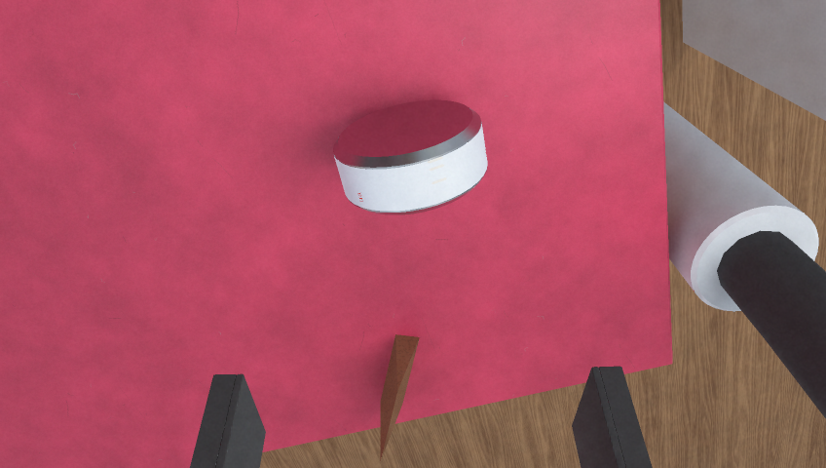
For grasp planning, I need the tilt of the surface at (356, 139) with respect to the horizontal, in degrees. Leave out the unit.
90
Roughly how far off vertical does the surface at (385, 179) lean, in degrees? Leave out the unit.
69
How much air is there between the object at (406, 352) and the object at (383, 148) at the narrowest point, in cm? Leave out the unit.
14.7
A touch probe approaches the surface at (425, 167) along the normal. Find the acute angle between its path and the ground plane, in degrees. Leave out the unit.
82
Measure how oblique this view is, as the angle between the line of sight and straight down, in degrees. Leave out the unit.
31
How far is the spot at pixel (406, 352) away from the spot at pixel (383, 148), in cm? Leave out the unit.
19.2
